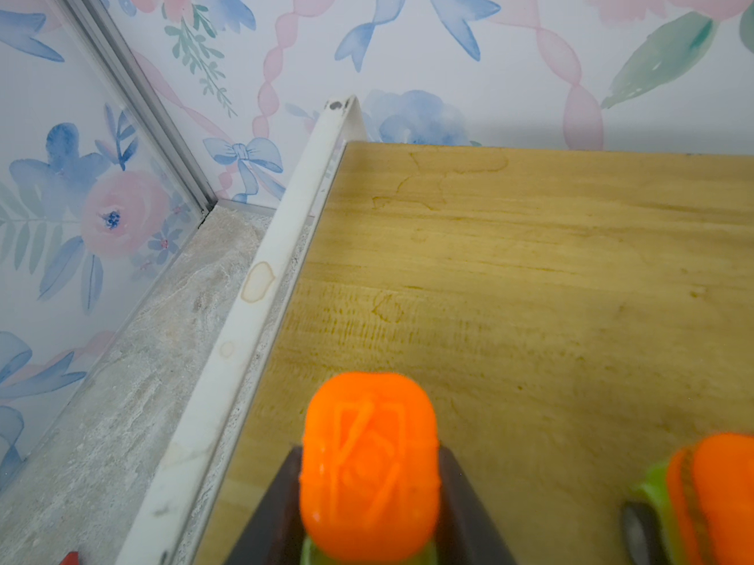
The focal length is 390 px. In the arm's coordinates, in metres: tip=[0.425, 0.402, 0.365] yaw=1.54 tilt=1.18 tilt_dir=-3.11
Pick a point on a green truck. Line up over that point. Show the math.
Green truck: at (369, 505)
Spot straight below the gripper: (365, 467)
Gap right in the image ≈ 0.005 m
Gap up in the image ≈ -0.012 m
Image right, in the arm's axes = (cos(yaw), sin(yaw)) = (cos(1.54), sin(1.54)) = (0.031, 1.000)
Image up, in the arm's axes = (-sin(yaw), cos(yaw)) = (-1.000, 0.031)
Move = gap right × image right + gap up × image up = 0.005 × (0.031, 1.000) + (-0.012) × (-1.000, 0.031) = (0.012, 0.005) m
Target = tip + move = (0.425, 0.402) + (0.012, 0.005) = (0.437, 0.407) m
Distance to move = √(0.012² + 0.005²) = 0.013 m
Lined up already (within 0.02 m)? 0.013 < 0.02, so yes
